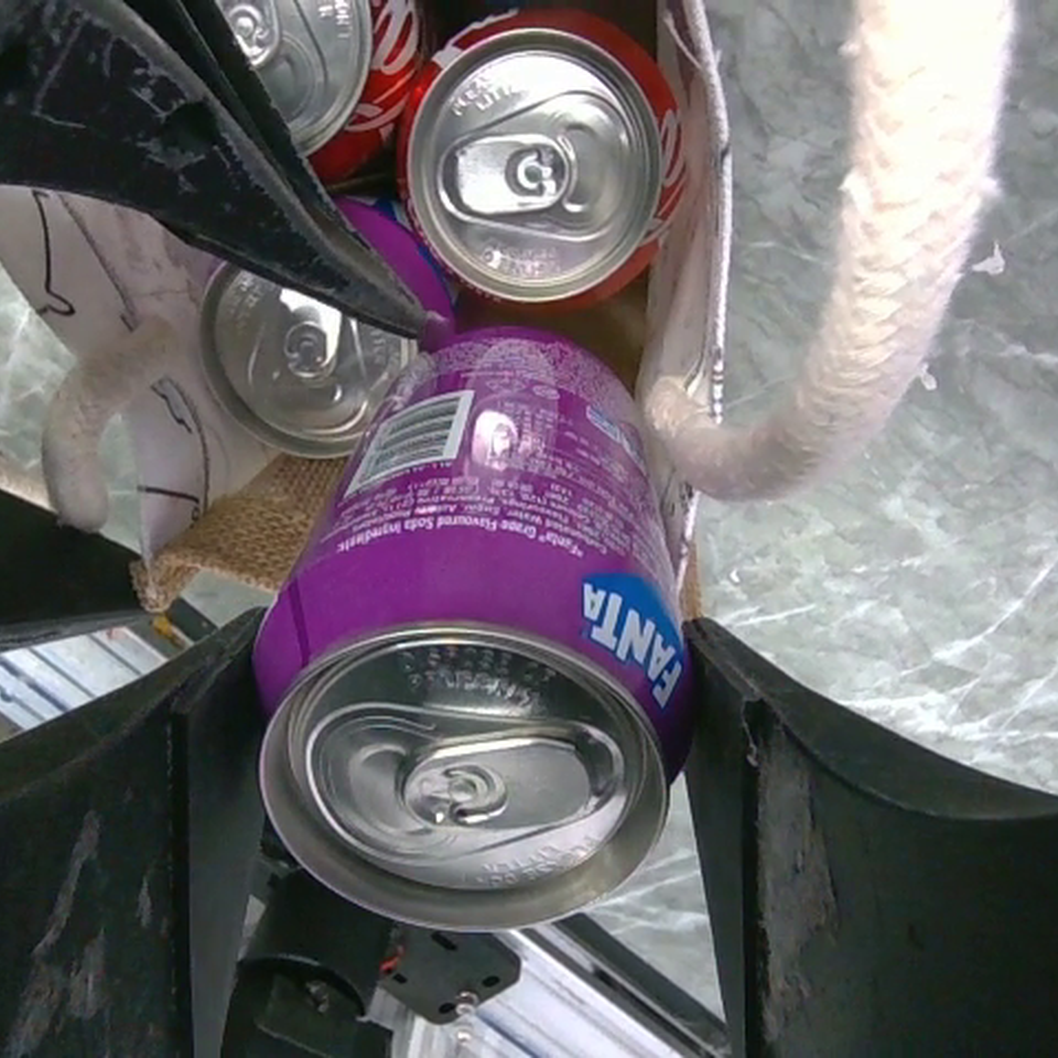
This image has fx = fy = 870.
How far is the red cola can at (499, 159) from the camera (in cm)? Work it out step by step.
Actual size: about 6.1 cm
Edges: (400, 159), (684, 159)
Size in pixels = 684 - 400 = 284 px
Distance from the camera = focal length * actual size / size in pixels = 870 * 6.1 / 284 = 18.7 cm
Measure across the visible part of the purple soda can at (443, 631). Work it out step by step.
Actual size: about 5.7 cm
Edges: (257, 642), (678, 618)
Size in pixels = sqrt((678 - 257)^2 + (642 - 618)^2) = 422 px
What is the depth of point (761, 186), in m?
0.284
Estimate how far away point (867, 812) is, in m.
0.071
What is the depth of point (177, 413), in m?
0.200
